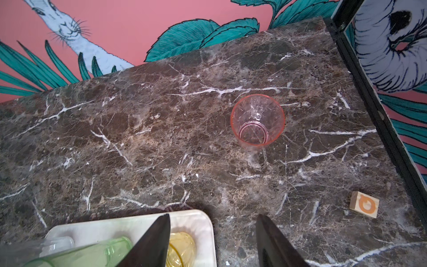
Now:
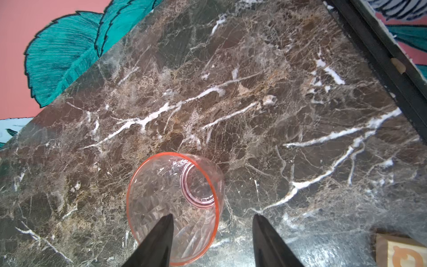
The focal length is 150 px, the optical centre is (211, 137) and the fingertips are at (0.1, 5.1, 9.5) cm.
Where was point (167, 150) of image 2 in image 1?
[232, 113]
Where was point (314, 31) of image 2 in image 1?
[339, 78]
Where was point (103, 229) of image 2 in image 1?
[167, 149]
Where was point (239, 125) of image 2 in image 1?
[284, 111]
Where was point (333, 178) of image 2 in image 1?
[333, 155]
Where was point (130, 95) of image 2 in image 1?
[217, 74]
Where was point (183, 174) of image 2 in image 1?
[240, 128]
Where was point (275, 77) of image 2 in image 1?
[312, 93]
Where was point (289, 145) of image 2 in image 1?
[312, 130]
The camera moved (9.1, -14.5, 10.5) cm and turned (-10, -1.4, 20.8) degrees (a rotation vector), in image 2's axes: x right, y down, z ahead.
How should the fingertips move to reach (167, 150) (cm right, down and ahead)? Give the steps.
Match in image 1: (232, 113)
Lens distortion: small
With the camera's turn undone = (232, 113) rotated by (10, 1.4, -20.8) degrees = (221, 79)
Parallax in y = 79 - 150 = -71 px
Pixels from centre = 79 - 137 = -58 px
Depth = (focal length * move down - pixels from centre * move ahead) / parallax = (150 * (-14.5) - (-58) * 10.5) / (-71) = (-2175 - (-609)) / (-71) = -1566 / (-71) = 22.1 cm
Right of the camera = (x - centre x) * depth / focal length = (167 - 211) * 22.1 / 150 = -6.5 cm
Down from the camera = (y - centre y) * depth / focal length = (150 - 137) * 22.1 / 150 = 1.9 cm
Offset = (right, down, depth) - fingertips = (-6.5, 1.9, 22.1) - (0.1, 5.1, 9.5) = (-6.6, -3.2, 12.6) cm
Would closing now pinch that exact spot? no
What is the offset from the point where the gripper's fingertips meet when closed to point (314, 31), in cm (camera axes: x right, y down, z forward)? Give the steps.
Match in image 1: (339, 78)
Lens distortion: small
With the camera's turn undone = (339, 78) rotated by (10, 1.4, -20.8) degrees = (323, -7)
Parallax in y = -7 - 31 = -38 px
Pixels from centre = -7 - 137 = -144 px
Depth = (focal length * move down - pixels from centre * move ahead) / parallax = (150 * (-14.5) - (-144) * 10.5) / (-38) = (-2175 - (-1512)) / (-38) = -663 / (-38) = 17.4 cm
Right of the camera ~ 12.1 cm
Down from the camera ~ -11.6 cm
Offset = (right, down, depth) - fingertips = (12.1, -11.6, 17.4) - (0.1, 5.1, 9.5) = (12.0, -16.7, 7.9) cm
Would closing now pinch that exact spot? no
